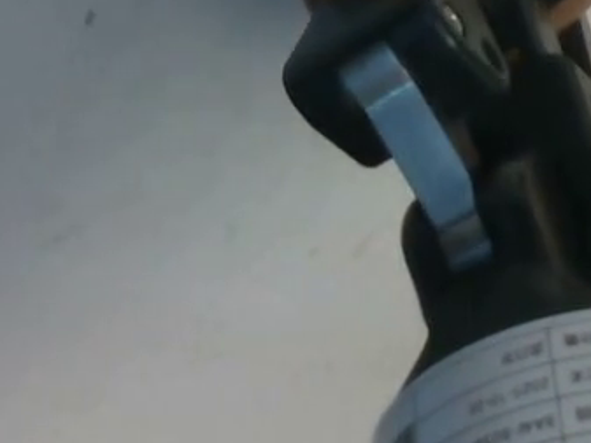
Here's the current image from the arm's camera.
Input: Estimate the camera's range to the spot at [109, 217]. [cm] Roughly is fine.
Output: 33 cm
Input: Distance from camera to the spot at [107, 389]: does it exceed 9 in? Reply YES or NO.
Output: YES
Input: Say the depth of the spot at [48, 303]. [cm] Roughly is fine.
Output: 35 cm
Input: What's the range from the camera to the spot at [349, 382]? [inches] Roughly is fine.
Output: 17 in
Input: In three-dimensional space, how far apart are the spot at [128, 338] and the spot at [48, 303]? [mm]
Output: 35 mm
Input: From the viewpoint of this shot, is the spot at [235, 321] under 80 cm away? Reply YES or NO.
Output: YES
